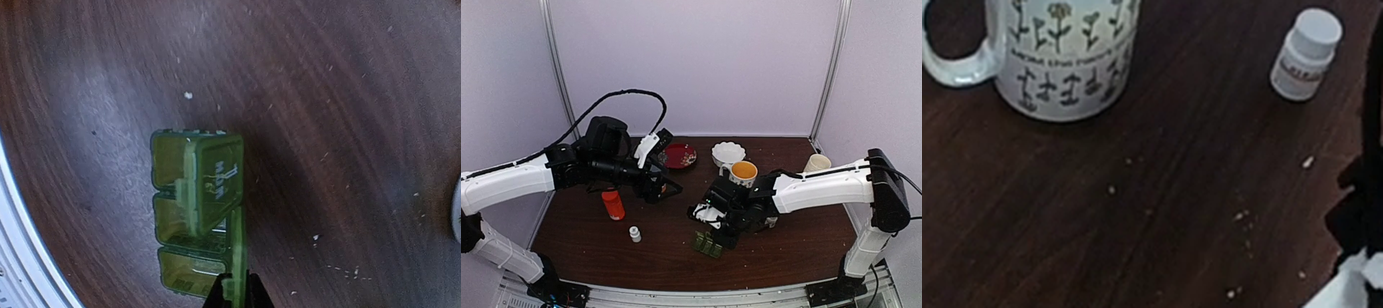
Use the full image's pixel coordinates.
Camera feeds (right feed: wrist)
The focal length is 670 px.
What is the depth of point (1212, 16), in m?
0.473
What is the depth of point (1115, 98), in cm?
41.0
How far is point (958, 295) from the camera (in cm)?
33.0
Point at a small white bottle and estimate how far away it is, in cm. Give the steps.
Pixel: (1306, 54)
Edge pixels: (1282, 42), (1330, 67)
Size in pixels = √((1330 - 1282)² + (67 - 42)²) = 54 px
Physical size ≈ 3.4 cm
Depth = focal length · physical size / size in pixels = 670 · 3.4 / 54 = 42.2 cm
